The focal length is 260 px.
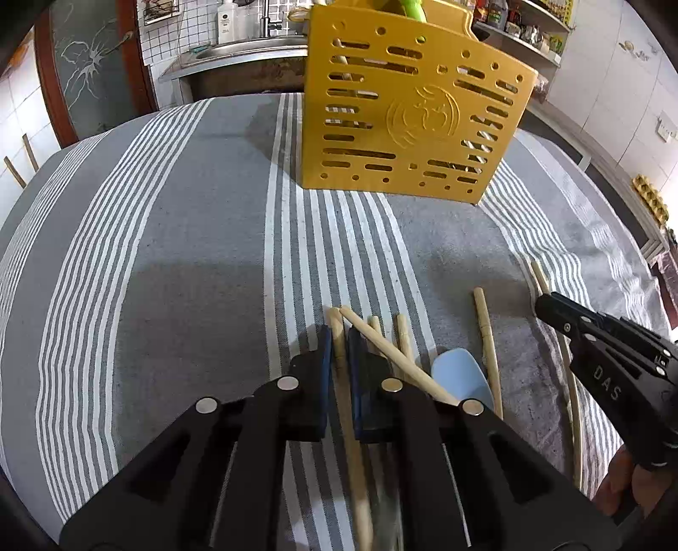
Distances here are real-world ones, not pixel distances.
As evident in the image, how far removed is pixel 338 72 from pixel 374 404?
0.16m

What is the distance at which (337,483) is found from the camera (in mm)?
86

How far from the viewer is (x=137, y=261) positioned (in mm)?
131

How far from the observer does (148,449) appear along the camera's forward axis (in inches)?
1.71

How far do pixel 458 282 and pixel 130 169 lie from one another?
29.4 cm

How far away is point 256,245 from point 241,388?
8.1 cm

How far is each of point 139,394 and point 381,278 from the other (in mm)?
147

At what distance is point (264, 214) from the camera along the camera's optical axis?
6.39 inches

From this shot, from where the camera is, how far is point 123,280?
0.402 feet

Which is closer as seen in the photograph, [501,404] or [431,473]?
[431,473]

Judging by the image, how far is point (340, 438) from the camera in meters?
0.10

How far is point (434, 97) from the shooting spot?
125 millimetres

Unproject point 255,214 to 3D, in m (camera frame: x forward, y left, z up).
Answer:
(0.162, 0.054, 0.036)

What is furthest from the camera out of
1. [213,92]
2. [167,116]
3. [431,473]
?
[213,92]

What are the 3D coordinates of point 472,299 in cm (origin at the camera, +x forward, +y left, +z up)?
(14.2, -8.0, -1.8)

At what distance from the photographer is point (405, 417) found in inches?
2.52

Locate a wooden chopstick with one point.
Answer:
(344,382)

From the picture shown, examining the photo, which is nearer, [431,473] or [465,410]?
[431,473]
